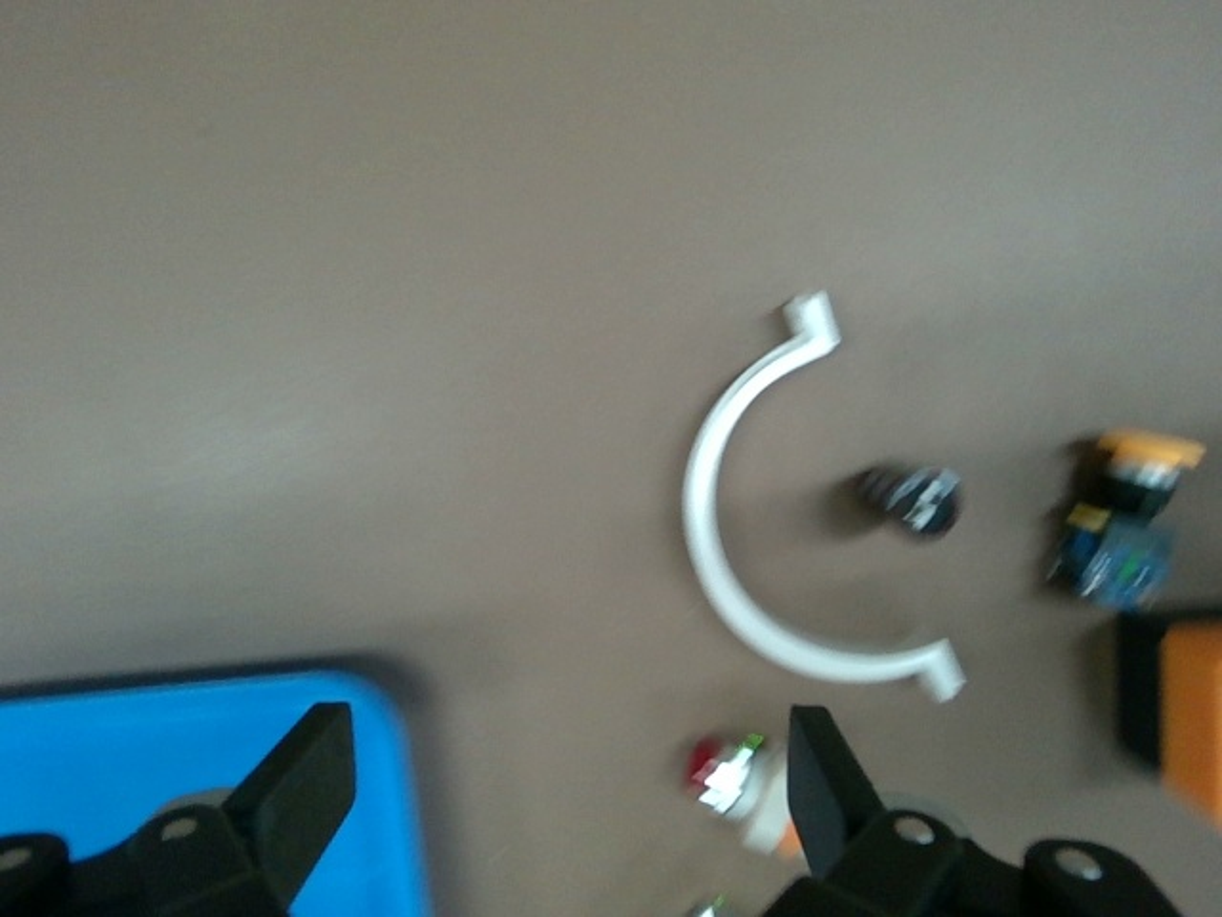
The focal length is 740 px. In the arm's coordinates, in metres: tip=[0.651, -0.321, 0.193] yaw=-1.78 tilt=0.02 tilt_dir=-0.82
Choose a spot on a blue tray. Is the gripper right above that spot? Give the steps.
Blue tray: pixel (100, 759)
Spot straight below the gripper: (591, 566)
Gap right in the image ≈ -0.249 m
Gap up in the image ≈ -0.094 m
Image right, in the arm's axes = (cos(yaw), sin(yaw)) = (cos(-1.78), sin(-1.78)) = (-0.208, -0.978)
Image up, in the arm's axes = (-sin(yaw), cos(yaw)) = (0.978, -0.208)
Move = gap right × image right + gap up × image up = -0.249 × (-0.208, -0.978) + (-0.094) × (0.978, -0.208) = (-0.040, 0.263) m
Target = tip + move = (0.651, -0.321) + (-0.040, 0.263) = (0.611, -0.058) m
Length of the move = √((-0.040)² + 0.263²) = 0.266 m
Lined up (within 0.02 m)? 0.266 ≥ 0.02, so no
